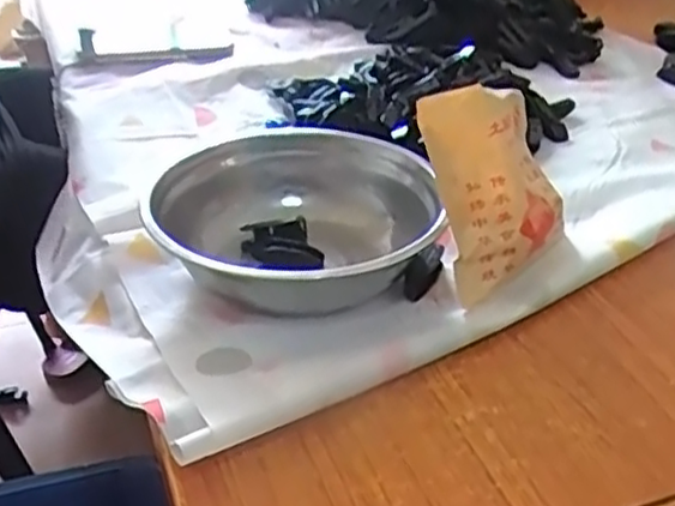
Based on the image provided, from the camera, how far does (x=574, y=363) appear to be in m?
0.496

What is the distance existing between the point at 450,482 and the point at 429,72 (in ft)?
1.439

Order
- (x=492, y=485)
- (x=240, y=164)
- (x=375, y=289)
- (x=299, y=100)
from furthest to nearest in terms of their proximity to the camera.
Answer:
(x=299, y=100) → (x=240, y=164) → (x=375, y=289) → (x=492, y=485)

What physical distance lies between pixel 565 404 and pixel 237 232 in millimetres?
257

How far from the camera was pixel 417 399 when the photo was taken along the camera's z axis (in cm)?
47.0

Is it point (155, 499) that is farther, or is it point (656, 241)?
point (155, 499)

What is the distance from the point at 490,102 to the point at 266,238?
0.601ft

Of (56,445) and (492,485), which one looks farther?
(56,445)

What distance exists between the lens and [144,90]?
31.07 inches

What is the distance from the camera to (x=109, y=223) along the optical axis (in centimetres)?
59.6

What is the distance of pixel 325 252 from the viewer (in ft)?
1.907

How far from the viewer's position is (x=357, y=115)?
27.28 inches

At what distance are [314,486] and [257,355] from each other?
3.59 inches

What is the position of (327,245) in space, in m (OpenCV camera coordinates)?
(-0.007, -0.006, 0.585)

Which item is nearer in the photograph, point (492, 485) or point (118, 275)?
point (492, 485)

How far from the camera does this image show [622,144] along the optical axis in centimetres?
73.6

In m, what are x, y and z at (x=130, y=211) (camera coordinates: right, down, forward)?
(-0.155, -0.031, 0.602)

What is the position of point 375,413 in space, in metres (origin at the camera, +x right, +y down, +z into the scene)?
(0.022, 0.091, 0.457)

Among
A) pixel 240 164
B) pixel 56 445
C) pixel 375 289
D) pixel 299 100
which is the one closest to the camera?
pixel 375 289

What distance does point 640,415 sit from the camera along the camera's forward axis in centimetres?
46.9

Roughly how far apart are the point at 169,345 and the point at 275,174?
18.5 centimetres

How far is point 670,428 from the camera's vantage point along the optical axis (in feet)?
1.513

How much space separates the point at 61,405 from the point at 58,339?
0.364 ft
